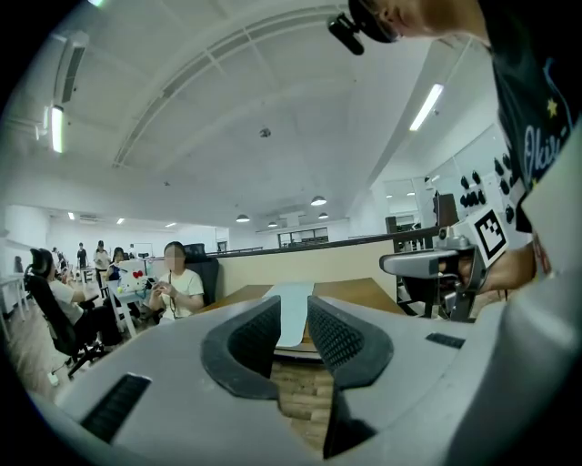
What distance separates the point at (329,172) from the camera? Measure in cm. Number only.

410

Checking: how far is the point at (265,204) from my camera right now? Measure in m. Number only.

5.62

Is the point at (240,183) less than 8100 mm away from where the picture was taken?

Yes

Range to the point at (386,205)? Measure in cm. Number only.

292

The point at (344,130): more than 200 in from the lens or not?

No

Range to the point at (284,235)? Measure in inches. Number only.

237

